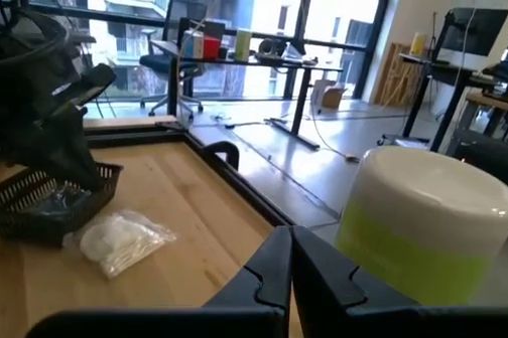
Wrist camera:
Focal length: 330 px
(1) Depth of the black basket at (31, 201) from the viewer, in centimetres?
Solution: 44.4 centimetres
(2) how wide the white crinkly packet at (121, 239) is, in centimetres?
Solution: 9.6 centimetres
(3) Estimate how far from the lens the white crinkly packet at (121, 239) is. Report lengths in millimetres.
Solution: 397 millimetres
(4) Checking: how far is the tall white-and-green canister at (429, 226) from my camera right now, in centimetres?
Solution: 19.2 centimetres
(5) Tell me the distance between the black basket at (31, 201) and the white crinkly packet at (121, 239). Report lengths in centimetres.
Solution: 15.9 centimetres
